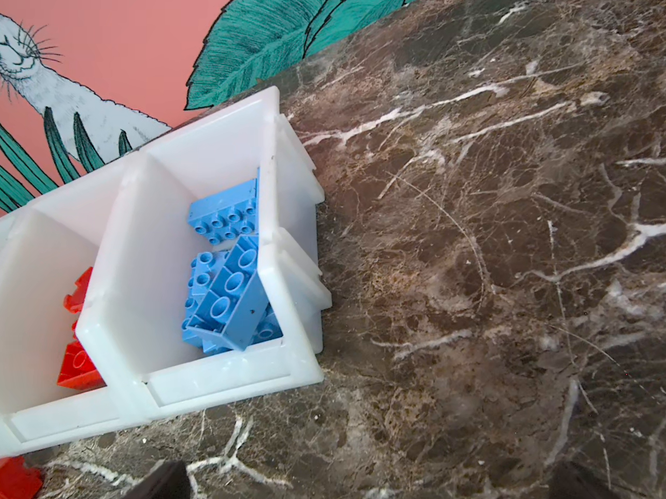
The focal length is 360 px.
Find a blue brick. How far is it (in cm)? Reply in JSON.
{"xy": [225, 320], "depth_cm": 20.2}
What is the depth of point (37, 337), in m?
0.28
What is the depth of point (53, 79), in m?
0.42
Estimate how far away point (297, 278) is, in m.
0.20
